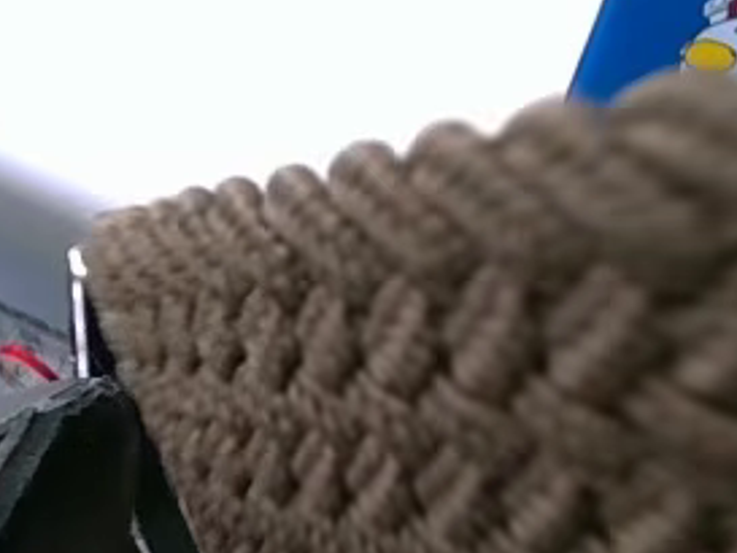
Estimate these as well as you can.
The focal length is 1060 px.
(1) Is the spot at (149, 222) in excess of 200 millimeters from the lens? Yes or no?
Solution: No.
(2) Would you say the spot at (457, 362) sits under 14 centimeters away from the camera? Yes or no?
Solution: Yes.
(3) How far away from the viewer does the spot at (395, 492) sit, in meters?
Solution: 0.067 meters.
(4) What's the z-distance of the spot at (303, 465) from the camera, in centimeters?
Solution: 7.2 centimeters.
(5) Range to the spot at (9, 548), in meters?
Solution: 0.068 meters.
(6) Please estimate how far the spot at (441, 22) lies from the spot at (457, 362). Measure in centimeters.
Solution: 80.5 centimeters.
